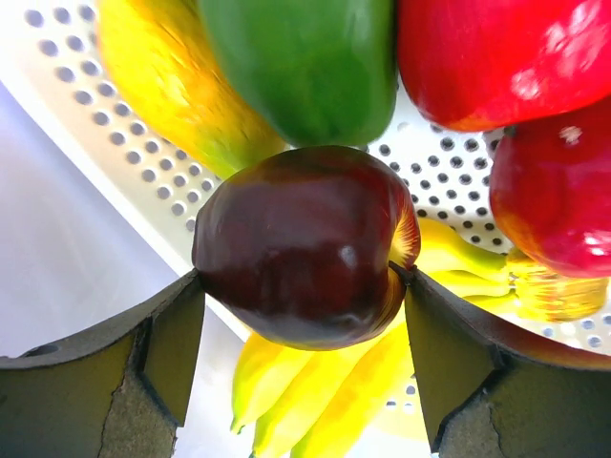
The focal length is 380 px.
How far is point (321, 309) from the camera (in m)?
0.113
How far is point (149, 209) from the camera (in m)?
0.198
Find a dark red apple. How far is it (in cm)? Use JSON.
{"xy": [301, 229], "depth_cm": 11.1}
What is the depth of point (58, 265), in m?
0.179
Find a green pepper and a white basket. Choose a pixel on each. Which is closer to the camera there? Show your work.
Green pepper: pixel (305, 67), depth: about 13.0 cm
White basket: pixel (124, 134), depth: about 19.4 cm
Comparison: 13.0 < 19.4
Closer to the camera: green pepper
